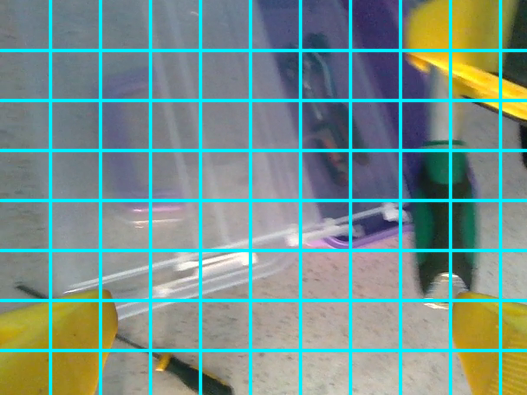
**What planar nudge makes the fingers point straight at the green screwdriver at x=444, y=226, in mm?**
62 millimetres right, 1 millimetre up

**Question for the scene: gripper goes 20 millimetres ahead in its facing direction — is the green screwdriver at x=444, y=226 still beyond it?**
yes

